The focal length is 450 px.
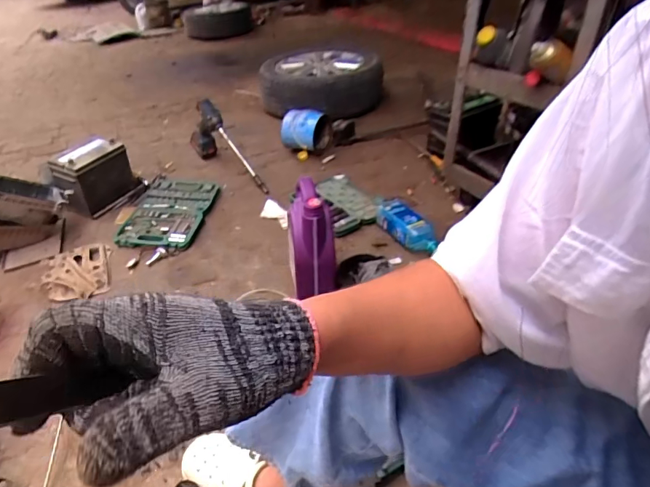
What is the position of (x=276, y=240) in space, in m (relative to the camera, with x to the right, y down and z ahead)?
(-0.152, -0.009, 1.333)

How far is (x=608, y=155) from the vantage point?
0.274m

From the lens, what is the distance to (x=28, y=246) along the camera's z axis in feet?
3.827

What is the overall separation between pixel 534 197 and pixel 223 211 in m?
1.243

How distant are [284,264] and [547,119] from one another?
37.63 inches

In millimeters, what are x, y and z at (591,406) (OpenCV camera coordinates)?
(224, 140, 433)

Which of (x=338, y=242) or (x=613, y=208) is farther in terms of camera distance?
(x=338, y=242)

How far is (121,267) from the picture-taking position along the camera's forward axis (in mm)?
1155

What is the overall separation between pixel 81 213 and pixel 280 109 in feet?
3.022

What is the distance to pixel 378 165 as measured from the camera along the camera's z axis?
1.692m

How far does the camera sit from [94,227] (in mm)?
1296

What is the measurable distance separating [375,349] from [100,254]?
109.8cm

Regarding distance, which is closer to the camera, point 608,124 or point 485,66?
point 608,124

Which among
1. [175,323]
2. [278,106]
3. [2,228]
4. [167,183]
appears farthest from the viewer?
[278,106]

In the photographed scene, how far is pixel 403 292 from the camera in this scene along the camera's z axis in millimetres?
335

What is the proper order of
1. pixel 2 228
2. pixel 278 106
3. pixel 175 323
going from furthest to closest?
pixel 278 106 → pixel 2 228 → pixel 175 323

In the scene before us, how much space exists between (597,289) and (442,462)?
21.1 cm

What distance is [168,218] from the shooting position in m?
1.321

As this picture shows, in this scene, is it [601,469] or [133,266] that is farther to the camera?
[133,266]

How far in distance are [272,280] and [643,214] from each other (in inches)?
37.90

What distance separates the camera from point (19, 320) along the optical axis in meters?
0.957

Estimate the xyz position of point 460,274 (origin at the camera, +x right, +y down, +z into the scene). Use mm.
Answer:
(96, 22, 351)

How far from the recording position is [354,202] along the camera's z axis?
1.459 metres
